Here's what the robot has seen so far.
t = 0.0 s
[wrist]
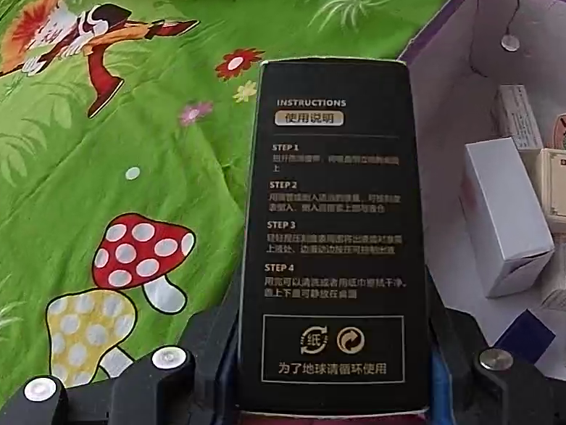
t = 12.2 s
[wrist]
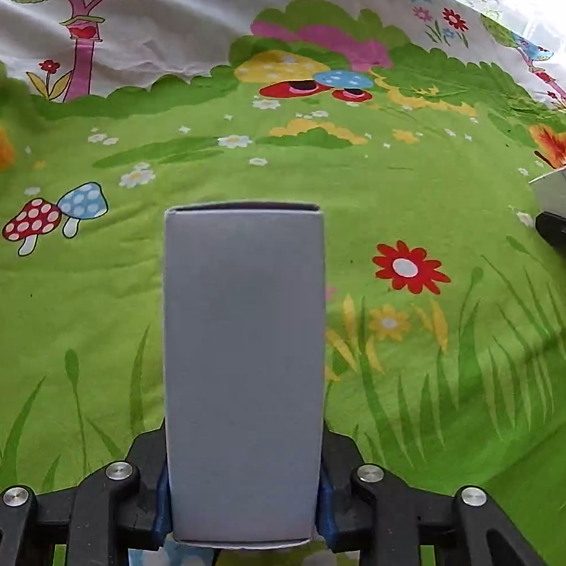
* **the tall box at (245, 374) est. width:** 1.4 inches
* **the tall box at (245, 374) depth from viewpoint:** 3.0 inches
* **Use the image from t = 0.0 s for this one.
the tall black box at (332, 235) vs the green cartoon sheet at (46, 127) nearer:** the tall black box
